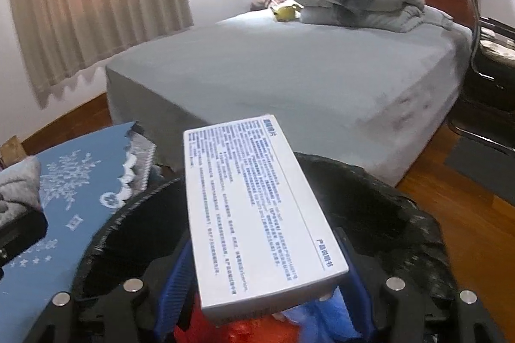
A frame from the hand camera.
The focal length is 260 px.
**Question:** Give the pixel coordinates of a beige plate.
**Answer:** no beige plate in this image

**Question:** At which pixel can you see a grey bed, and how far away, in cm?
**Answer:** <306, 70>, 68.2 centimetres

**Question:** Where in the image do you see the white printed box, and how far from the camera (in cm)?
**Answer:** <255, 215>, 10.3 centimetres

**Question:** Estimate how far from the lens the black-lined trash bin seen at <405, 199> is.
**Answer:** ~21.6 centimetres

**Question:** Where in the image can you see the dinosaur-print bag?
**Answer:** not visible

